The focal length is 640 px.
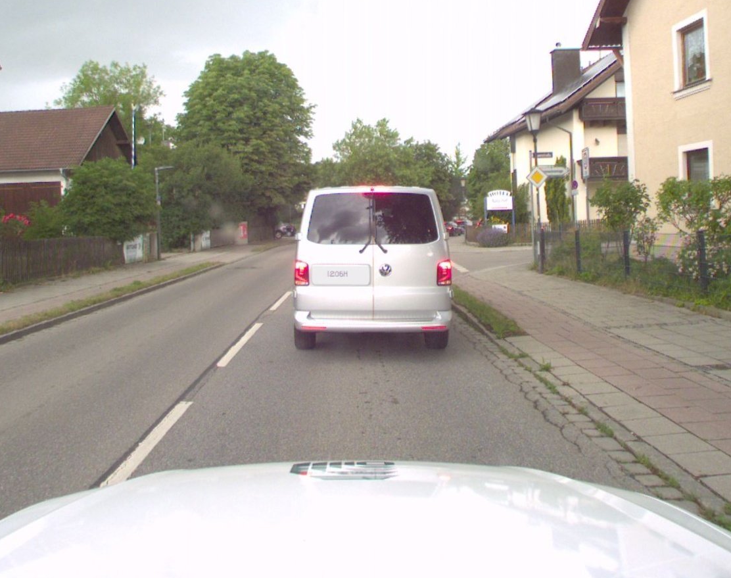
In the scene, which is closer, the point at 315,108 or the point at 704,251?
the point at 704,251

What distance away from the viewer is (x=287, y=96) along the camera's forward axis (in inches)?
1858

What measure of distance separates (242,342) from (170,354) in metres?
1.08

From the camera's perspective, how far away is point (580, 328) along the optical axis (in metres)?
8.77

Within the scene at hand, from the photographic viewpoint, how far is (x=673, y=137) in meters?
15.3

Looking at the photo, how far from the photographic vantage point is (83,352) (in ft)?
24.9

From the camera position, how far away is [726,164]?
13.5 m

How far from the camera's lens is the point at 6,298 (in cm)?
1282

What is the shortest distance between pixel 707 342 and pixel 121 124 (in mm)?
39538

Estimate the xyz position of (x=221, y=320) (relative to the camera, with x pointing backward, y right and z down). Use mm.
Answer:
(-10193, -2349, 471)

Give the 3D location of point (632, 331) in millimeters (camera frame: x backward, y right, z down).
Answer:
(-8294, 3314, 497)

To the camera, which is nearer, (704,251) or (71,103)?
(704,251)

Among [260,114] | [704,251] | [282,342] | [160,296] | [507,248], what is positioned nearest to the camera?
[282,342]

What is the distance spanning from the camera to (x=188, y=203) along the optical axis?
32.1m

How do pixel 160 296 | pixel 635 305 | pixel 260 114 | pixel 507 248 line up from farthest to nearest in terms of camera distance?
1. pixel 260 114
2. pixel 507 248
3. pixel 160 296
4. pixel 635 305

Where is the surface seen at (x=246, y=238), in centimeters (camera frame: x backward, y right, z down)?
(-4457, -854, -362)

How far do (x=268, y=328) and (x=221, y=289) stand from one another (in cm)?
602

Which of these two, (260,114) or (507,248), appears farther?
(260,114)

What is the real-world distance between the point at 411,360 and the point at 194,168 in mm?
27265

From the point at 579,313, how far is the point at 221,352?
17.6 feet

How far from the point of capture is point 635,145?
55.6 ft

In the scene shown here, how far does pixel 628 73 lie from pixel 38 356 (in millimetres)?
15797

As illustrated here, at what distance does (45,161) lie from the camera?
33.9 meters
